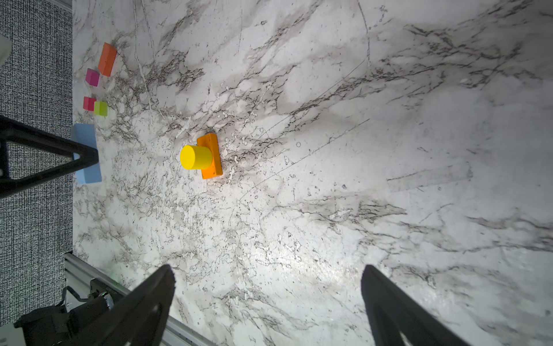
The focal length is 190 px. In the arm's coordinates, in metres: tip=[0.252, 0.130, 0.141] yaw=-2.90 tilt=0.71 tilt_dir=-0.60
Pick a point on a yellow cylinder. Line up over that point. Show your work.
Yellow cylinder: at (196, 156)
Where the gripper would land: (326, 220)
Gap right in the picture ~ -0.151 m
Gap up in the picture ~ 0.067 m
Picture right, in the arm's axes = (cos(yaw), sin(yaw)) = (cos(-2.90), sin(-2.90)) = (-0.971, -0.239)
Picture up, in the arm's axes = (-sin(yaw), cos(yaw)) = (0.239, -0.971)
Move = gap right * picture right + gap up * picture up = -0.151 * (-0.971, -0.239) + 0.067 * (0.239, -0.971) = (0.163, -0.029) m
New position = tip + move = (0.252, 0.130) + (0.163, -0.029) = (0.415, 0.101) m
Length of the move = sqrt(0.163**2 + (-0.029)**2) = 0.166 m
Lined up before moving (within 0.02 m)? 0.166 >= 0.02, so no
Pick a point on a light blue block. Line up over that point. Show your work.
Light blue block: at (83, 135)
Where the gripper would land: (326, 220)
Gap right in the picture ~ -0.222 m
Gap up in the picture ~ 0.086 m
Picture right, in the arm's axes = (cos(yaw), sin(yaw)) = (cos(-2.90), sin(-2.90)) = (-0.971, -0.239)
Picture up, in the arm's axes = (-sin(yaw), cos(yaw)) = (0.239, -0.971)
Move = gap right * picture right + gap up * picture up = -0.222 * (-0.971, -0.239) + 0.086 * (0.239, -0.971) = (0.236, -0.030) m
New position = tip + move = (0.252, 0.130) + (0.236, -0.030) = (0.488, 0.100) m
Length of the move = sqrt(0.236**2 + (-0.030)**2) = 0.238 m
Lined up before moving (within 0.02 m)? 0.238 >= 0.02, so no
